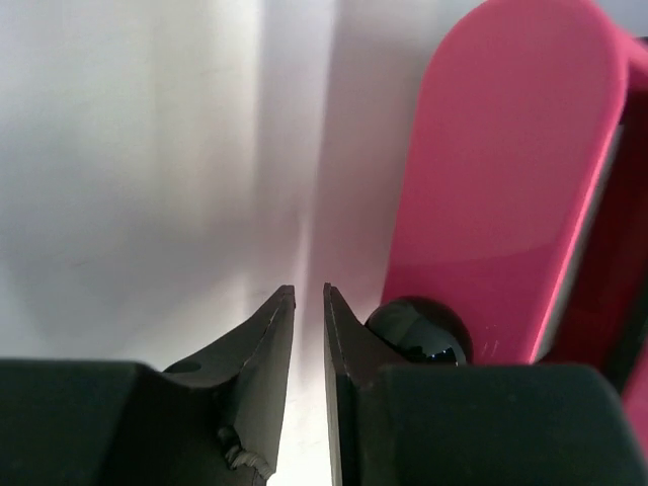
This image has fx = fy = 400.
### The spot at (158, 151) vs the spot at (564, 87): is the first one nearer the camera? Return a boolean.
false

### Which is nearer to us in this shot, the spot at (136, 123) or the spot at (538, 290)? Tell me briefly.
The spot at (538, 290) is closer to the camera.

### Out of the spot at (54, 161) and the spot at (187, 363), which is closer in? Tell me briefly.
the spot at (187, 363)

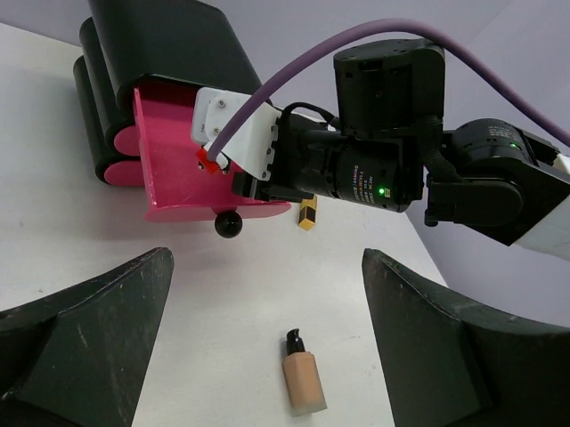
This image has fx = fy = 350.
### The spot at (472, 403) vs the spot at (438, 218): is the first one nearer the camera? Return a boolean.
true

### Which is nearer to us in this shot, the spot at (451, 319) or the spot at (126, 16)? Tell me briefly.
The spot at (451, 319) is closer to the camera.

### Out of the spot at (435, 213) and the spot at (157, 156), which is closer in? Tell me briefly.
the spot at (435, 213)

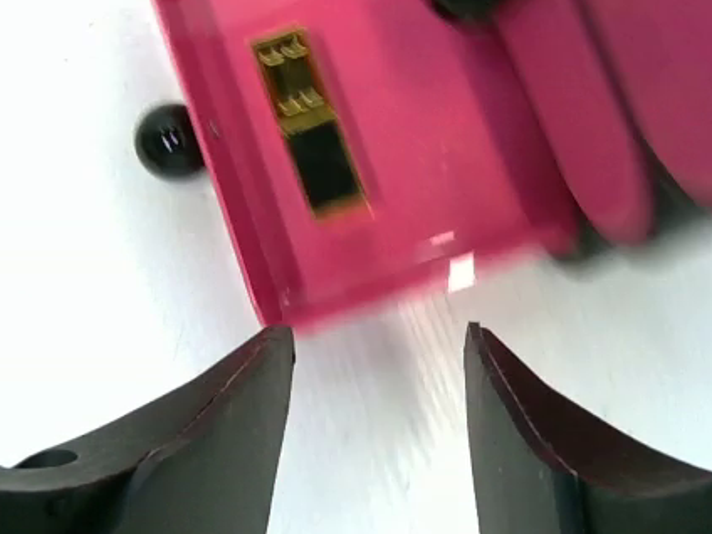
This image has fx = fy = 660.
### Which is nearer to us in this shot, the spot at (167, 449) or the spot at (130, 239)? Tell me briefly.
The spot at (167, 449) is closer to the camera.

